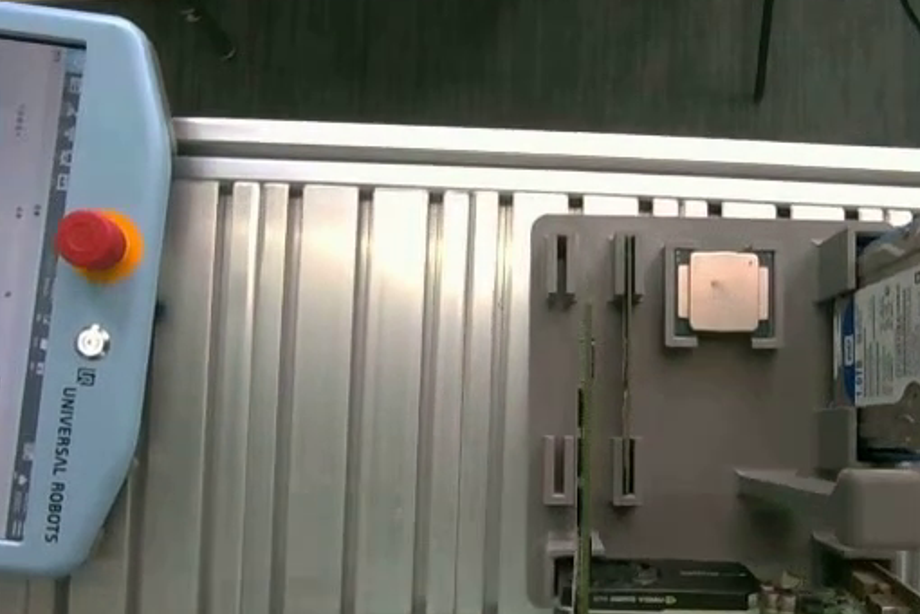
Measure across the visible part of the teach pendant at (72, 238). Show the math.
Real span ~ 29.1 cm
Endpoints: (72, 11), (72, 571)
Span in pixels = 571 - 11 = 560 px
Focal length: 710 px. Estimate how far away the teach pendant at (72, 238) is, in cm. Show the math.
Depth = focal length * real span / span in pixels = 710 * 29.1 / 560 = 36.9 cm
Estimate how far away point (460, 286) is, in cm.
40.1
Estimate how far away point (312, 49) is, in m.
1.236
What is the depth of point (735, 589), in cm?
32.2
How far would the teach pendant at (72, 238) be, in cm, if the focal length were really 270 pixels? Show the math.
Depth = focal length * real span / span in pixels = 270 * 29.1 / 560 = 14.0 cm
